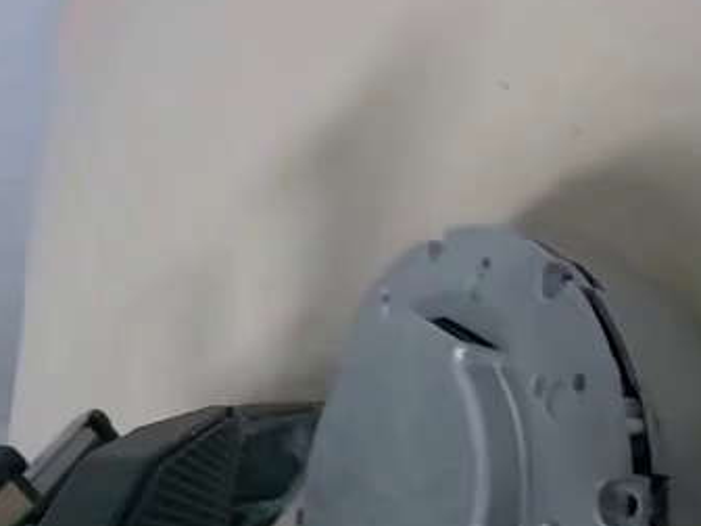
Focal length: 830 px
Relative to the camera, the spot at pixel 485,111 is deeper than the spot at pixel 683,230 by 5.6 centimetres.
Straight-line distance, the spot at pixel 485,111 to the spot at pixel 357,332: 6.9 centimetres.
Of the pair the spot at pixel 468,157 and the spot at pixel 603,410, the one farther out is the spot at pixel 468,157.
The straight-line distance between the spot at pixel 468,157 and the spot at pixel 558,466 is 10.8 centimetres.
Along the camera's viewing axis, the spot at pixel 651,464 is 9.1 centimetres out.
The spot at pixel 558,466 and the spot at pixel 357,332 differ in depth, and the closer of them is the spot at pixel 558,466.
